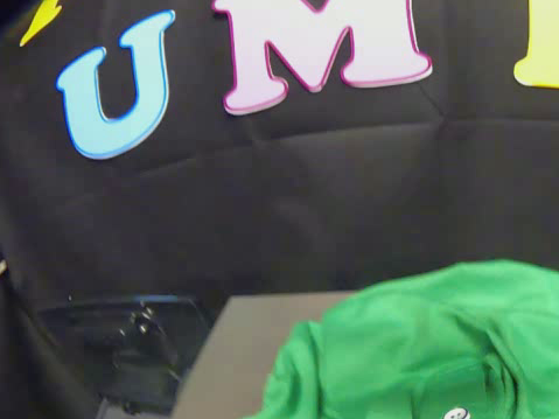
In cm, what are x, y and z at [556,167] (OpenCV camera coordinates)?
(49.4, -11.7, 58.0)

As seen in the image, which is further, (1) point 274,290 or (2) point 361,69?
(1) point 274,290

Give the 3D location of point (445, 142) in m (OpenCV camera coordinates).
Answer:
(0.278, -0.143, 0.628)

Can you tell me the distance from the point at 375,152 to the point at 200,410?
21.75 inches

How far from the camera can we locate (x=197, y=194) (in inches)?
31.11

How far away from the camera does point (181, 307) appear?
2.943 feet

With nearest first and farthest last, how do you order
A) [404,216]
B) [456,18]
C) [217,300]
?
[456,18], [404,216], [217,300]

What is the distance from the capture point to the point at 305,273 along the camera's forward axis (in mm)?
802

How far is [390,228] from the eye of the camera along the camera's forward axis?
71.5 cm

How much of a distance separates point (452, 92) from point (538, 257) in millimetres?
433

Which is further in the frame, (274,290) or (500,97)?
(274,290)

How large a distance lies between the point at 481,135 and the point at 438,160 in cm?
9.3

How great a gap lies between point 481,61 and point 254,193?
48.8 centimetres

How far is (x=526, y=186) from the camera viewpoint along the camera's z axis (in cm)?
61.0

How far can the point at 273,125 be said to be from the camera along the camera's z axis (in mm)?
696

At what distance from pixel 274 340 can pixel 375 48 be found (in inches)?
21.57

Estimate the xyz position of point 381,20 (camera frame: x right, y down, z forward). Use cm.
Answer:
(12.0, -37.8, 57.9)

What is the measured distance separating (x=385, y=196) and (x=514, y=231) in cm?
27.1

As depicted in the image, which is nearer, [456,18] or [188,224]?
[456,18]

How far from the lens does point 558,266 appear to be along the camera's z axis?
0.643 m

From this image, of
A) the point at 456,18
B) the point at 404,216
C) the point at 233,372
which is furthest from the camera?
the point at 404,216

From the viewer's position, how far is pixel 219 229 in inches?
31.89

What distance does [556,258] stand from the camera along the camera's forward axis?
63.8cm
